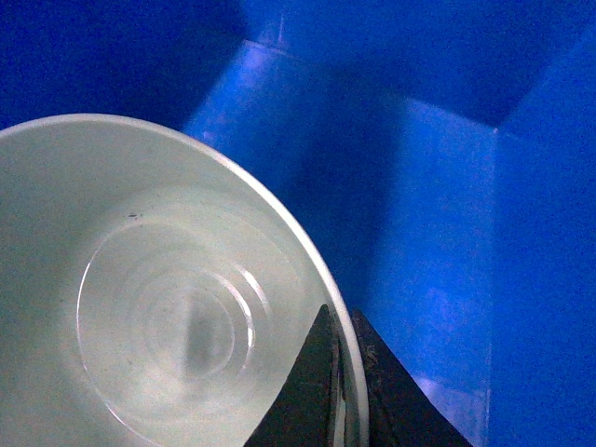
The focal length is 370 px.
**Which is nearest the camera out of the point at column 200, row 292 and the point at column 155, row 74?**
It looks like the point at column 200, row 292 is nearer.

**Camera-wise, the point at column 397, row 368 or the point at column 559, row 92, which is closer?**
Pretty sure it's the point at column 397, row 368.

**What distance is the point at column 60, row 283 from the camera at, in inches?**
Approximately 4.8 inches.

